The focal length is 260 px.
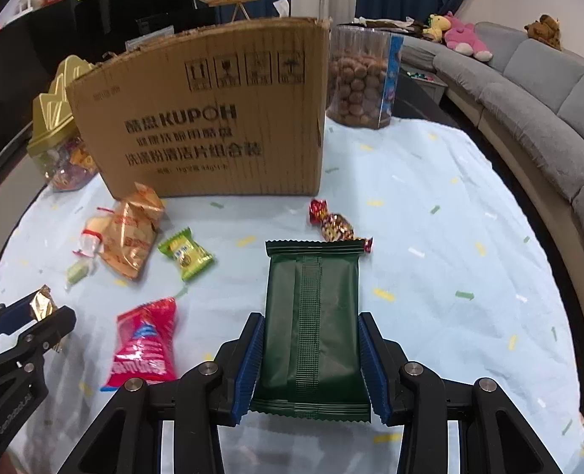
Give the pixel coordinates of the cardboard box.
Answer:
(205,127)

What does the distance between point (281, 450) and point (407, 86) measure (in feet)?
2.23

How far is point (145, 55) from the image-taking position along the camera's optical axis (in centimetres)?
13.1

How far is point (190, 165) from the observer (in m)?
0.21

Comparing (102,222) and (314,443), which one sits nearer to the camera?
(314,443)

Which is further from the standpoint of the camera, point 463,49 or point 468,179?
point 463,49

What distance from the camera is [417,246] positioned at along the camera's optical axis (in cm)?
19.4

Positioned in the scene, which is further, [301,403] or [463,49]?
[463,49]

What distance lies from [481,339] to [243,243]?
19.5cm

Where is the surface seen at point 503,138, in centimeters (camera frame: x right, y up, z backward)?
(85.5, 42.4, -75.2)

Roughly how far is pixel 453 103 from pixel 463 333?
171.4 centimetres

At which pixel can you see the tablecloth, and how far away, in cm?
(433, 254), 18.8 cm

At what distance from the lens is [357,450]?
0.10 m

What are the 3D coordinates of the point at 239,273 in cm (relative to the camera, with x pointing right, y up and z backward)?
(-3.8, -2.6, -18.7)

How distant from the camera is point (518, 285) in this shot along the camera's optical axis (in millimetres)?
160

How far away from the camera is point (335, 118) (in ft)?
1.09

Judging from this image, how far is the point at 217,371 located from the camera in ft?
0.24

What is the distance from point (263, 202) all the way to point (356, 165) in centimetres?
11.0

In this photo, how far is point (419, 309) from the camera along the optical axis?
6.25 inches
